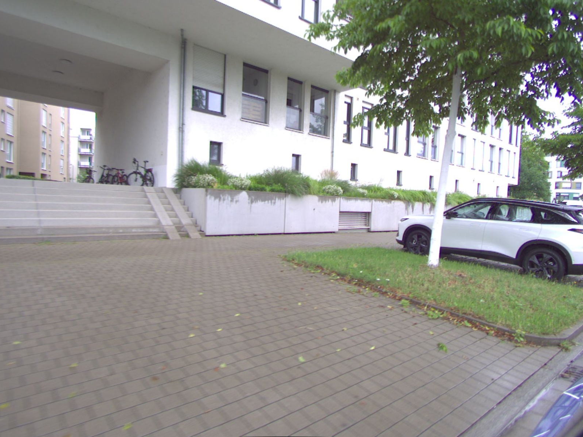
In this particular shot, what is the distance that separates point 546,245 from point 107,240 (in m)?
9.76

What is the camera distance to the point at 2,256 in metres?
6.18

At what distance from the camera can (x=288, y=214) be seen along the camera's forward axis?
12.2m

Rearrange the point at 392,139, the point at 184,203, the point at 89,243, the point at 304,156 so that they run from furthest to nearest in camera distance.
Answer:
the point at 392,139 → the point at 304,156 → the point at 184,203 → the point at 89,243

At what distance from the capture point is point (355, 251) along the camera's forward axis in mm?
8475

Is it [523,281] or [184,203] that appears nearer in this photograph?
[523,281]

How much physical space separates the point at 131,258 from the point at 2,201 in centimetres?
428

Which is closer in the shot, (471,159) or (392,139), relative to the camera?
(392,139)

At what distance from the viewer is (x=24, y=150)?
4769 cm

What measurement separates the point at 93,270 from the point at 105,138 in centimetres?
1540

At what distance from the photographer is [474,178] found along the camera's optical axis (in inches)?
1127

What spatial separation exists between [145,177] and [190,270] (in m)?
8.36

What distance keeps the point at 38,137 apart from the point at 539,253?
189 ft

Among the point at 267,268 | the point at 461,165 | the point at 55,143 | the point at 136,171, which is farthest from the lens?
the point at 55,143

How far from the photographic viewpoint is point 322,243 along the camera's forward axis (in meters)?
10.2

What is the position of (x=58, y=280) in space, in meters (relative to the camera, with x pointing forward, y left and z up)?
(4.88, 3.18, -0.82)

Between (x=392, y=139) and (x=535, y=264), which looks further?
(x=392, y=139)

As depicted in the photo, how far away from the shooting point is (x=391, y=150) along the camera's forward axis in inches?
830

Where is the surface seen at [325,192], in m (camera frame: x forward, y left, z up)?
(13.66, -1.28, 0.93)

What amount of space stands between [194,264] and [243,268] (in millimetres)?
875

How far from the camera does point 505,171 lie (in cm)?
3262

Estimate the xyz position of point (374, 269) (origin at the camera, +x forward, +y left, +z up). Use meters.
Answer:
(6.83, -1.55, -0.92)

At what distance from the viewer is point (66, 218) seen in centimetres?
868
